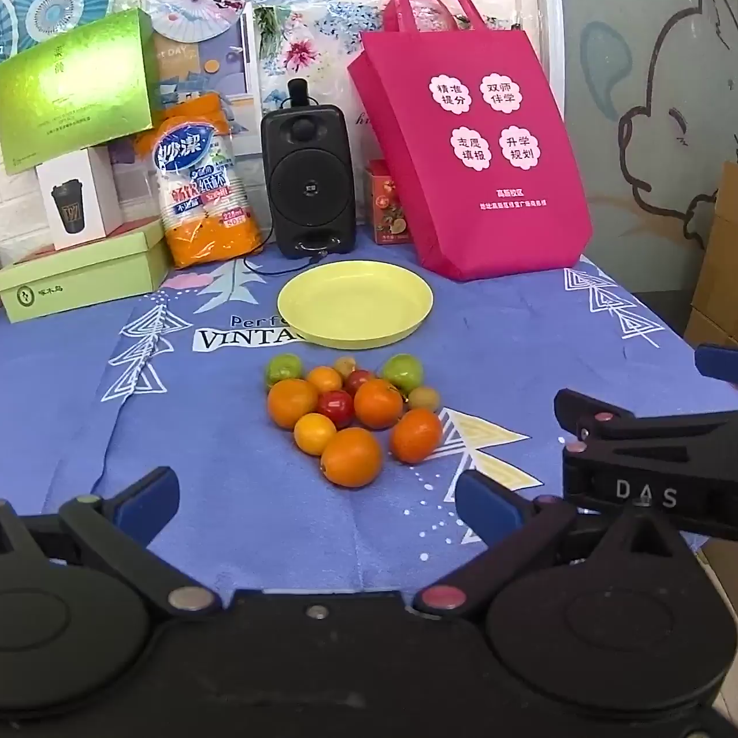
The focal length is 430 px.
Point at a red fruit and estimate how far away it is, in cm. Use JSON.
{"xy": [336, 407], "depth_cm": 35.2}
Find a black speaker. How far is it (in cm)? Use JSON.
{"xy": [308, 180], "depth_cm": 58.2}
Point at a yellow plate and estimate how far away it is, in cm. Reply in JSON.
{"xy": [355, 304], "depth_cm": 52.7}
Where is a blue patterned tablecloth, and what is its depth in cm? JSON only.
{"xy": [68, 403], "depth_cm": 41.2}
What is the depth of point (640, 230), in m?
0.810
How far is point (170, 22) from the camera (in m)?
0.501
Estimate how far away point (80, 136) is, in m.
0.517
